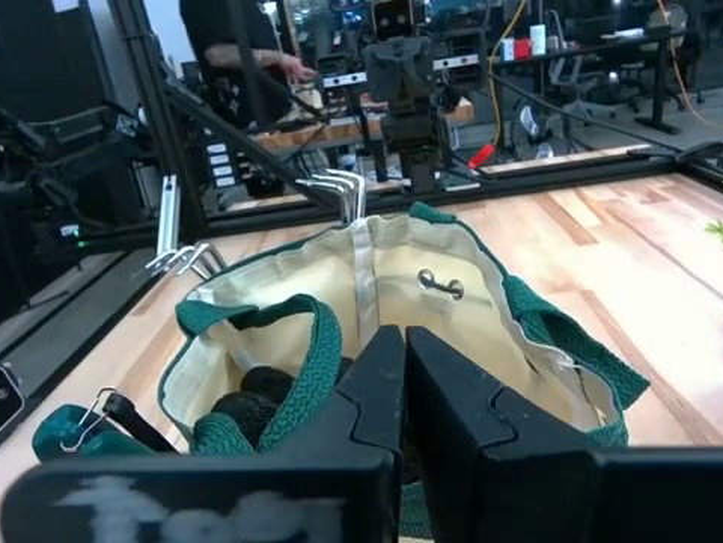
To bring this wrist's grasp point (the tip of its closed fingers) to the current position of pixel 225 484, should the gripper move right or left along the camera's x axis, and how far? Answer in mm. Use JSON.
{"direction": "left", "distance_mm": 21}

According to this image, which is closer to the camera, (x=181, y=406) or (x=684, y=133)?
(x=181, y=406)

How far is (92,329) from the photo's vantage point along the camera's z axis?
55.0 cm

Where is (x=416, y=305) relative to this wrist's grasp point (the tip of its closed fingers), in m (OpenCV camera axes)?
(0.015, -0.002, 0.123)

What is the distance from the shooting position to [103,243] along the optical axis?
0.792 m

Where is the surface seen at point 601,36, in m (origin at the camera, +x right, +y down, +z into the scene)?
(2.044, -1.992, 4.110)

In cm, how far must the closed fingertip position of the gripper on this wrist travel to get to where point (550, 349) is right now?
6.0

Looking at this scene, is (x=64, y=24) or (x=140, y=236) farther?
(x=64, y=24)

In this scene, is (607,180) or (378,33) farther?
(607,180)

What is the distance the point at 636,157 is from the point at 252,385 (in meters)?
0.724

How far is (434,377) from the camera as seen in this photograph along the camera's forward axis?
0.260ft

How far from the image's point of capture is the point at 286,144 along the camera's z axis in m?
1.756

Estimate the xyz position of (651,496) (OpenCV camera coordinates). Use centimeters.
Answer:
(2.2, 1.7, 3.6)

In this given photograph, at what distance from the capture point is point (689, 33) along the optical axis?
4.240 m

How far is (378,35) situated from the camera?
1.767 feet

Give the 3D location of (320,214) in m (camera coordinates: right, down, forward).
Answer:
(-0.063, -0.086, 0.749)

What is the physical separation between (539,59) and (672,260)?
4088mm

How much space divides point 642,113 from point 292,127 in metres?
3.928

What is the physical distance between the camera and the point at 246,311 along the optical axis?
21.7 cm

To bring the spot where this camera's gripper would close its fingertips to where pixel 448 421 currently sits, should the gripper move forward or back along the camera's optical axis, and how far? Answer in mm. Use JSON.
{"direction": "back", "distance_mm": 38}

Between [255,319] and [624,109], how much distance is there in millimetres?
5081

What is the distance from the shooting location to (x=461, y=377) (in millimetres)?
79

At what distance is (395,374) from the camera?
0.080m

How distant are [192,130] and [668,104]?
4.974 m

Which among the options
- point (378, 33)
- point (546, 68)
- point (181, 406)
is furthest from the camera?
point (546, 68)

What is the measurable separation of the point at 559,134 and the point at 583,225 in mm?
3356

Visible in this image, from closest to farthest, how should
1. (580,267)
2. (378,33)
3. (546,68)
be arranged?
(580,267) → (378,33) → (546,68)
